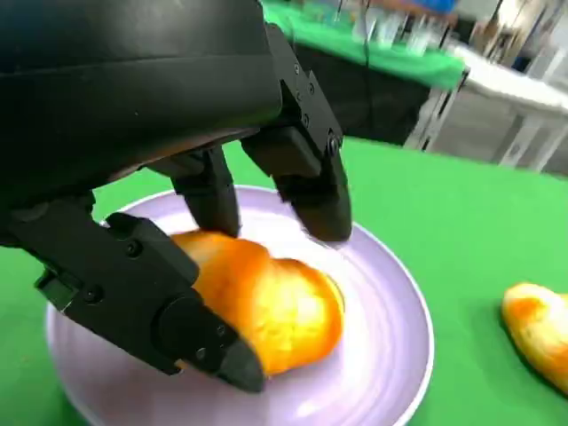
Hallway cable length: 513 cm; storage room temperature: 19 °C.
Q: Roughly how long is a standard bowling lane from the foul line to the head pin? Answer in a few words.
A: About 18 metres (60 feet)
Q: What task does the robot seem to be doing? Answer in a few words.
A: Picking up or placing bread
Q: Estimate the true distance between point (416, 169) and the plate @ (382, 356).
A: 31.1 centimeters
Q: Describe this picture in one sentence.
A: A black robotic hand reaches over a pale purple plate with an orange-yellow, bread-like item on it, on a green surface with a similar item off to the right.
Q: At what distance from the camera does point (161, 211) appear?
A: 23.7 centimeters
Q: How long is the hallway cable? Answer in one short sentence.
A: The hallway cable is 513 cm long.
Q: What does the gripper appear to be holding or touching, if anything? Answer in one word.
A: Bread
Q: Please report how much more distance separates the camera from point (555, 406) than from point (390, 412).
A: 4.4 centimeters
